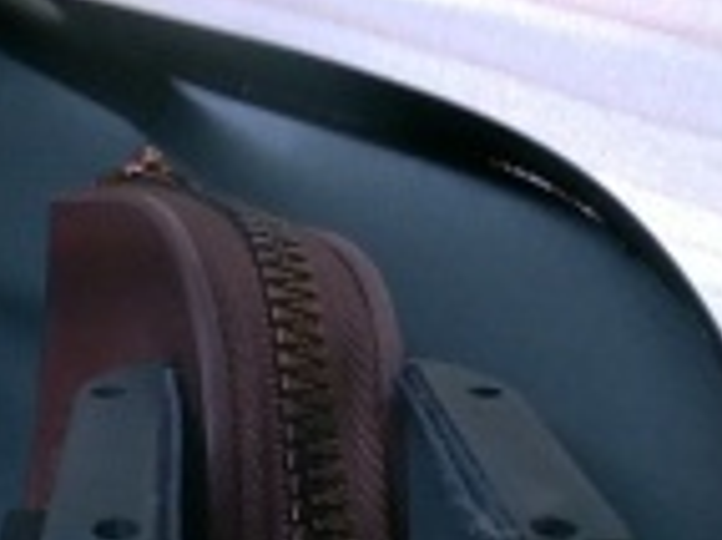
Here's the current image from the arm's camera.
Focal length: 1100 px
How far off is pixel (x=482, y=219) from pixel (x=416, y=436), in cm?
8.9cm
Any idea how far pixel (x=133, y=138) is from pixel (x=542, y=280), in cm?
9.0cm
Farther one, pixel (x=133, y=138) or pixel (x=305, y=421)?
pixel (x=133, y=138)
Determine the distance from pixel (x=411, y=138) to pixel (x=305, y=421). Answer in cm.
9.2cm
Estimate depth: pixel (x=416, y=436). Answer in cm.
10.8cm
In this picture, how far from the camera is pixel (x=391, y=507), in cm?
11.5cm
Pixel (x=411, y=138) — depth, in cm?
20.0cm
What depth does the camera see pixel (x=482, y=219) at, in cm?
19.2cm
